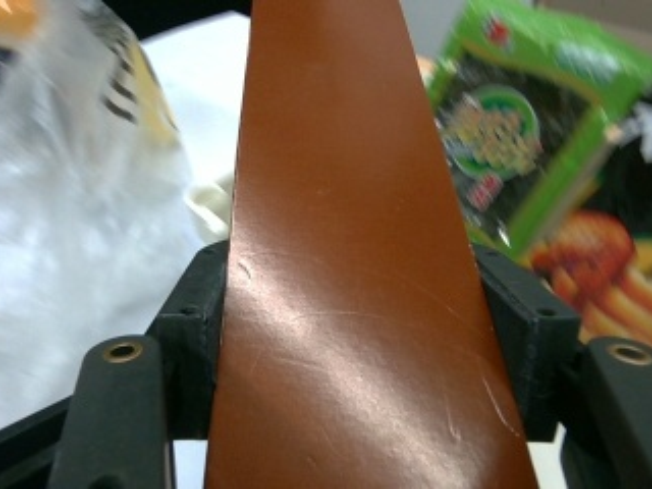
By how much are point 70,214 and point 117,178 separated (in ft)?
0.113

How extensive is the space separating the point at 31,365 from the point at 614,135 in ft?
0.889

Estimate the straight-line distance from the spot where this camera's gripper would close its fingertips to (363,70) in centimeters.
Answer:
7.0

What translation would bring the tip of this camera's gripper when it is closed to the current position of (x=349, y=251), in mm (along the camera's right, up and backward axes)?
(1, 7, 23)

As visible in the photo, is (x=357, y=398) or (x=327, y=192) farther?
(x=327, y=192)

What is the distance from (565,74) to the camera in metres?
0.227

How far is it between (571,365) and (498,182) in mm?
203

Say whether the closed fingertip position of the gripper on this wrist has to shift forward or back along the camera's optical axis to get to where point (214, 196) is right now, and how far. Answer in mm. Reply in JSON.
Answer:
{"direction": "forward", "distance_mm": 99}

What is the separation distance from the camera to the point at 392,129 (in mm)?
118

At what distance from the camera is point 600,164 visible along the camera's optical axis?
19.6 cm

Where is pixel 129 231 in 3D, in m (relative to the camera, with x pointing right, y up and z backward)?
(-0.101, 0.007, -0.221)

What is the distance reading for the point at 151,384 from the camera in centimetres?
5.9

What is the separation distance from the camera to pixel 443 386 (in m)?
0.076

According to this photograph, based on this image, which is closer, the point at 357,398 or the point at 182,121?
the point at 357,398

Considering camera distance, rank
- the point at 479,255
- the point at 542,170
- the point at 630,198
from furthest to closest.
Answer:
the point at 542,170 > the point at 630,198 > the point at 479,255

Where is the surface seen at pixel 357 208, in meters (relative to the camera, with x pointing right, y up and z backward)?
(0.007, 0.008, -0.096)

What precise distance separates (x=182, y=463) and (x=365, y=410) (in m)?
0.163

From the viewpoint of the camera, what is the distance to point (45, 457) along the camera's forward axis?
2.37 inches

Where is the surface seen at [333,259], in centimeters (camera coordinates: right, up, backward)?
(0.1, -0.3, -8.8)

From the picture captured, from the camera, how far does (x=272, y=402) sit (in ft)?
0.236

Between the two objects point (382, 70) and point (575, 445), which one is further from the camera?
point (382, 70)

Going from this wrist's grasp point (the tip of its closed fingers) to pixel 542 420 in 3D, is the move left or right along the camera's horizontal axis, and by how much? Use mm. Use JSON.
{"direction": "right", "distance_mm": 33}

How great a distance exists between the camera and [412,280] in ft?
0.286

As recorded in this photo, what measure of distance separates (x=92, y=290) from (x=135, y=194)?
56 millimetres

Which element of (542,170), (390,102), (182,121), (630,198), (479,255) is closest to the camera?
(479,255)

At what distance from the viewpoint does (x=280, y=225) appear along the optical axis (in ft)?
0.303

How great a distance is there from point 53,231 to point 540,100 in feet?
0.828
